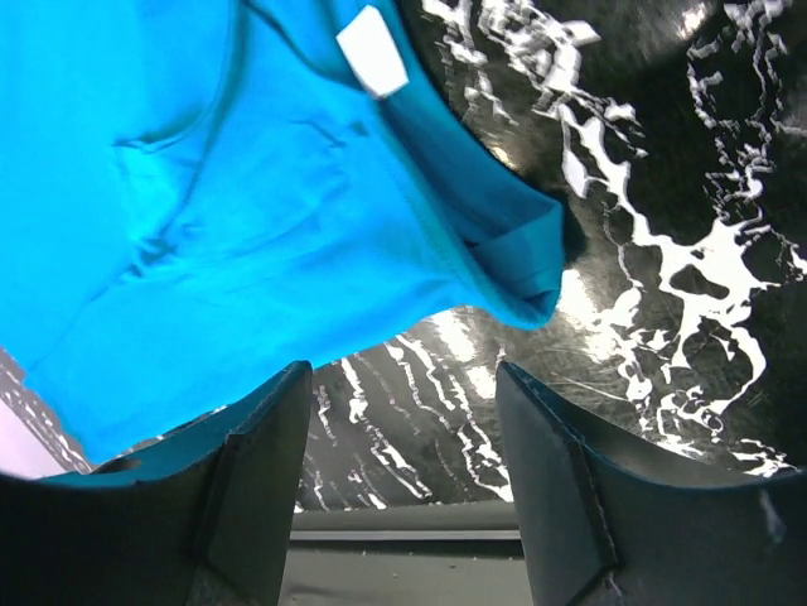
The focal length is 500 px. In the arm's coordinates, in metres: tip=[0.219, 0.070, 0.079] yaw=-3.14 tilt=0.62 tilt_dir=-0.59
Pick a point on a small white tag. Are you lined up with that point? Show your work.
Small white tag: pixel (366, 41)
Spot straight below the gripper: (491, 279)
Offset right in the image ≈ -0.050 m
Offset up in the image ≈ 0.085 m
Image right, in the arm's axes = (cos(yaw), sin(yaw)) = (cos(-3.14), sin(-3.14)) = (-1.000, -0.002)
Image up, in the arm's axes = (-sin(yaw), cos(yaw)) = (0.002, -1.000)
Move = offset right × image right + offset up × image up = -0.050 × (-1.000, -0.002) + 0.085 × (0.002, -1.000) = (0.050, -0.085) m
Goal = tip + move = (0.219, 0.070) + (0.050, -0.085) = (0.269, -0.015) m
Distance to move = √(0.050² + (-0.085)²) = 0.099 m
Lined up (within 0.02 m)? 0.099 ≥ 0.02, so no
